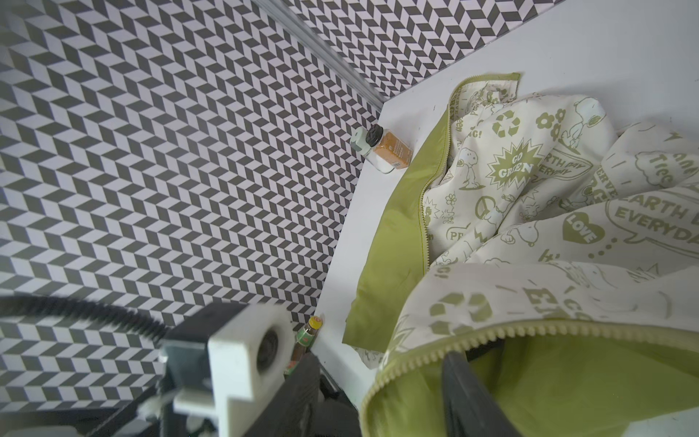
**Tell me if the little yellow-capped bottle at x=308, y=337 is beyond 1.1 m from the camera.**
no

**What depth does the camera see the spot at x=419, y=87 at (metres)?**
~0.596 m

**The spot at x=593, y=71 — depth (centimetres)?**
~30.2 cm

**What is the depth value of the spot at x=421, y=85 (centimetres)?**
~59.4 cm

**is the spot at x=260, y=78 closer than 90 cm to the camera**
yes

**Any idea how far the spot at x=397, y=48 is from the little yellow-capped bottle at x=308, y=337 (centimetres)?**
~70.0 cm

